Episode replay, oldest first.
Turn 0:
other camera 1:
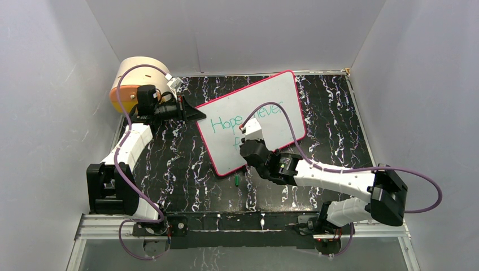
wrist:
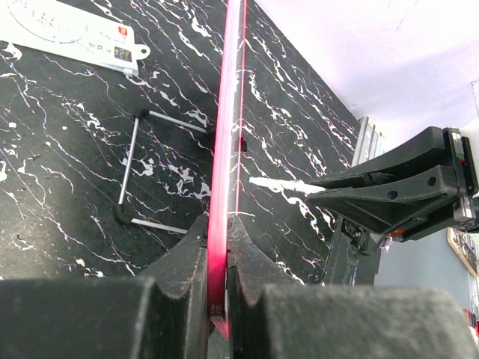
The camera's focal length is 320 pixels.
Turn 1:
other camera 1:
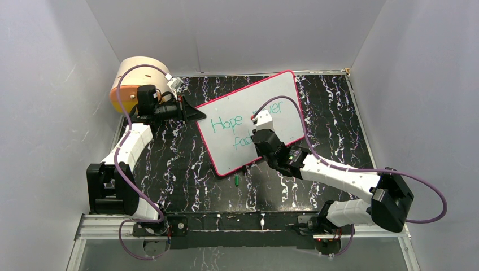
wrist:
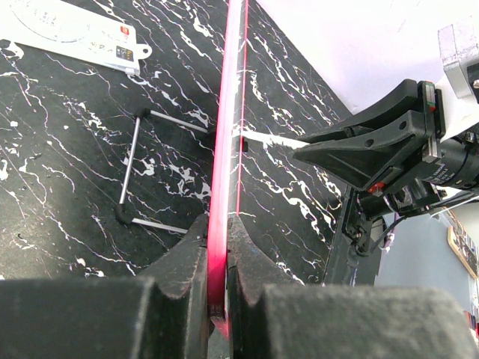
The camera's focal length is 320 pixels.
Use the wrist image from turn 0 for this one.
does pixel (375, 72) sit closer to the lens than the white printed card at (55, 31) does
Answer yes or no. no
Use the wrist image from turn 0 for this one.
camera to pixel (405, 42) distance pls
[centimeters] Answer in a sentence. The depth of pixel (405, 42) is 70.4 centimeters.
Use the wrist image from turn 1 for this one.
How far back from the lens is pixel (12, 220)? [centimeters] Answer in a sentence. The picture puts pixel (12, 220) at a depth of 27.8 centimeters.
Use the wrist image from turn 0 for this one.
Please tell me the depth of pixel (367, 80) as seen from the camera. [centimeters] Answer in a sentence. Pixel (367, 80) appears at a camera distance of 78.5 centimeters.
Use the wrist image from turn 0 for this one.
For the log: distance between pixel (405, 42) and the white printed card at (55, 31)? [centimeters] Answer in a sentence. Taking depth into account, pixel (405, 42) and the white printed card at (55, 31) are 67.0 centimeters apart.
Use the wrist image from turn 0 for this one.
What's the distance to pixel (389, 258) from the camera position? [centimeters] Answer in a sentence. As far as I can tell, pixel (389, 258) is 66.9 centimeters from the camera.
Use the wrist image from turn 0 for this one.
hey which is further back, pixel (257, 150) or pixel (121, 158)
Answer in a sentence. Ranking pixel (257, 150) and pixel (121, 158) by depth, the farther comes out as pixel (257, 150).
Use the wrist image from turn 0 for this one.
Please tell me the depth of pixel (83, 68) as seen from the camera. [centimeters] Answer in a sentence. Pixel (83, 68) has a depth from the camera of 38.4 centimeters.
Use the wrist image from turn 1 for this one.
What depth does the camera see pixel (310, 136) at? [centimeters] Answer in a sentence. The distance from the camera to pixel (310, 136) is 33.7 centimeters.
